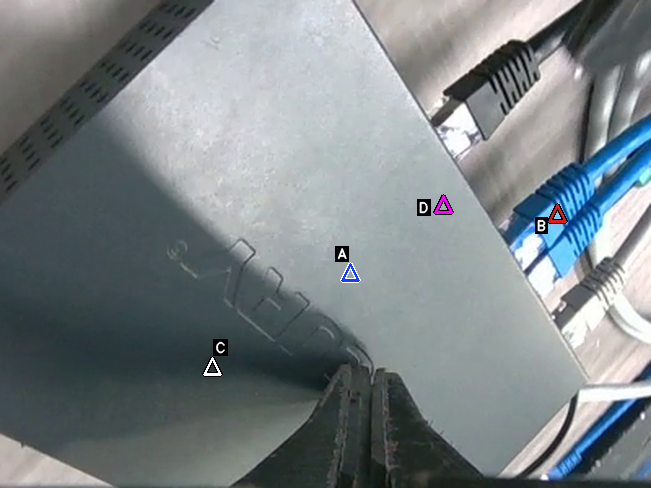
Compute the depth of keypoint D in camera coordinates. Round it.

6 in

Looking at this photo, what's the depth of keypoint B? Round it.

7 in

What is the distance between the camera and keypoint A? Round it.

5 in

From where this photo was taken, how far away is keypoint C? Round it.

5 in

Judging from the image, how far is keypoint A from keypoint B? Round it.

3 in

